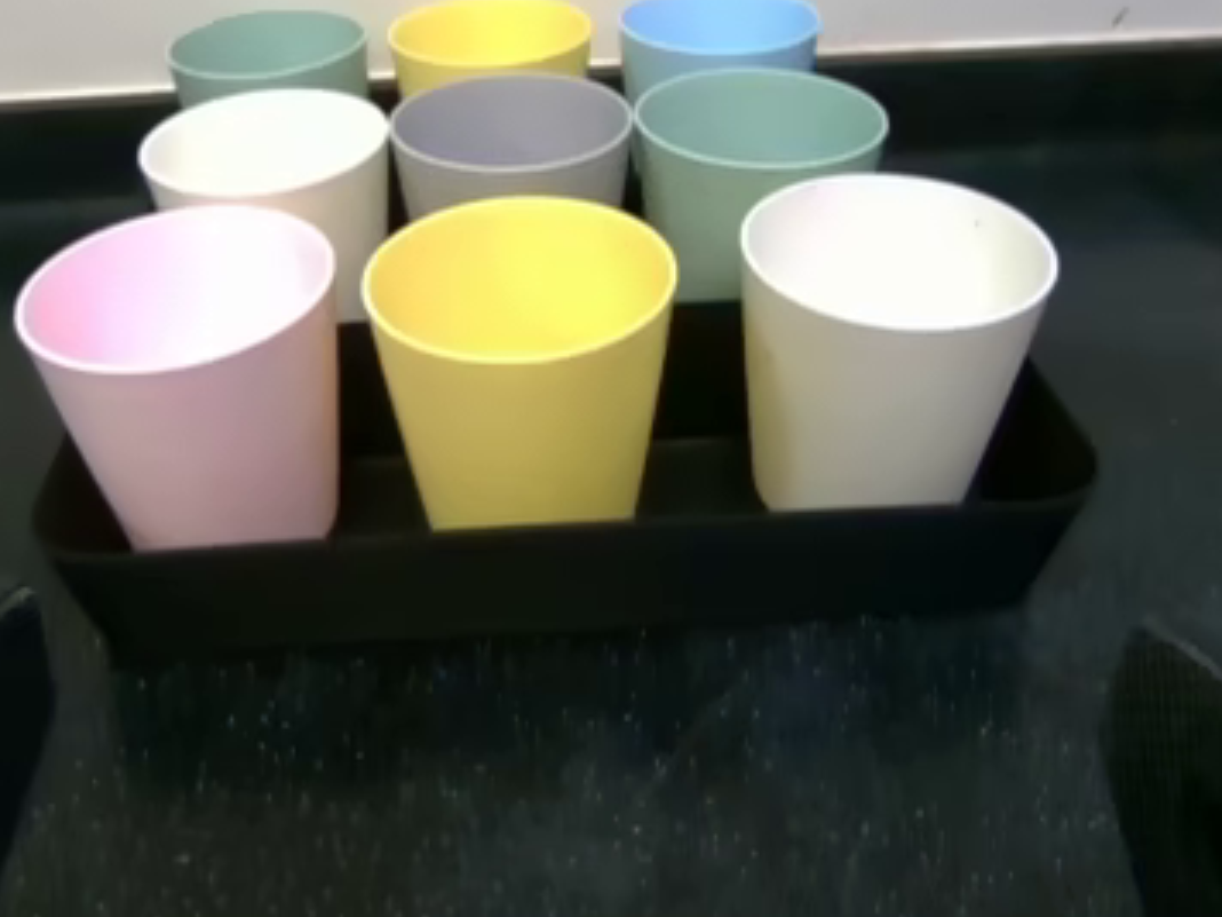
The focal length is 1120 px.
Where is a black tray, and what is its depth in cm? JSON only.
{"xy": [715, 561], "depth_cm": 27.3}
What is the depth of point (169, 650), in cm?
28.2
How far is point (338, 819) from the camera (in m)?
0.247
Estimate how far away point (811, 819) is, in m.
0.242
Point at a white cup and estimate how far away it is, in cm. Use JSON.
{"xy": [897, 266], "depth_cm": 30.6}
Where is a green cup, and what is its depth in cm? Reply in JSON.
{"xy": [753, 132], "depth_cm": 37.3}
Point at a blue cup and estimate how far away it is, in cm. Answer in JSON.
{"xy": [684, 18], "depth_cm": 44.8}
